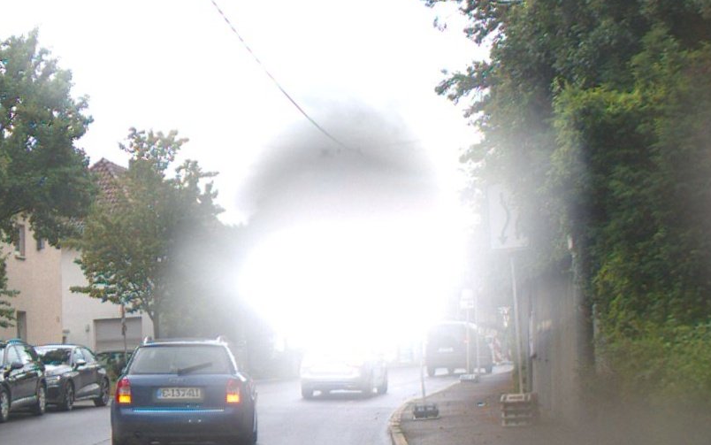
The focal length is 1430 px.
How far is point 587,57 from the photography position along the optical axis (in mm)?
16650

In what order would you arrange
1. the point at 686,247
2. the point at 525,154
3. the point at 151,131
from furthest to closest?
the point at 151,131 → the point at 525,154 → the point at 686,247

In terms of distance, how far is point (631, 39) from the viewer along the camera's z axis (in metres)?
16.2

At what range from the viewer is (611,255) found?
51.2ft

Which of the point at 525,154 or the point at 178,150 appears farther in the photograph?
the point at 178,150

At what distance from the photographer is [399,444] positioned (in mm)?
18744

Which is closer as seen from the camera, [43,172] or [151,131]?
[43,172]

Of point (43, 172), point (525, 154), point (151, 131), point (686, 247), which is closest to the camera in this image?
point (686, 247)

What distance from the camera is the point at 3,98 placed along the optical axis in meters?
33.7

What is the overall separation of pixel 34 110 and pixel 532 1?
54.0 ft

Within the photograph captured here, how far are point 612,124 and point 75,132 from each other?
18629 millimetres

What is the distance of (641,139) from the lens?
50.6 feet

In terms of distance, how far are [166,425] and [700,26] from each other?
7285mm

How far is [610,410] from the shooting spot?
52.0 ft

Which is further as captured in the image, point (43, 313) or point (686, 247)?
point (43, 313)

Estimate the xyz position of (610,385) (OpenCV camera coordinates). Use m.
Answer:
(2.75, 1.69, 15.85)

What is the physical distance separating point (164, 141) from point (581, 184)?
33.6 m

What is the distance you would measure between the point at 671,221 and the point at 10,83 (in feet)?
67.3

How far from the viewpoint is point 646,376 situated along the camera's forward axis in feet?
44.5

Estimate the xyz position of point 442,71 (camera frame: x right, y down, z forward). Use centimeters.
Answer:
(241, -403, 4119)

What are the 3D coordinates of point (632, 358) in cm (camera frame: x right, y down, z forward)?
(283, 135, 1502)

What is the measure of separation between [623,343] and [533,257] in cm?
499

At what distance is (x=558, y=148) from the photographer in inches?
642
